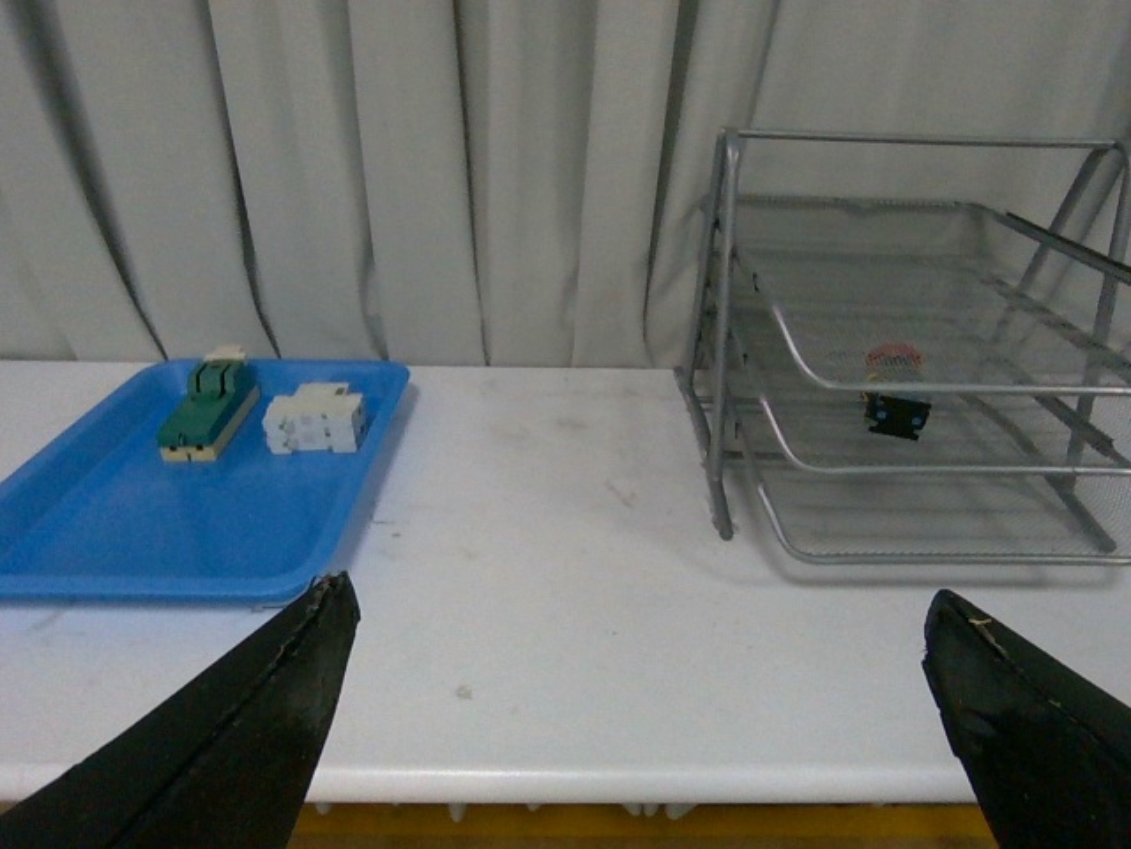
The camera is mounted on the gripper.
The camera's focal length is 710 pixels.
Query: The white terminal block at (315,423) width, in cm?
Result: About 8.6cm, judging by the image.
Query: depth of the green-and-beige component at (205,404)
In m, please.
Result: Roughly 0.642m.
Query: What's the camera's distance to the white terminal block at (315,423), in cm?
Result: Approximately 61.1cm.
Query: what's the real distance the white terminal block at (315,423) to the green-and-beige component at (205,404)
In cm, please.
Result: approx 11.8cm
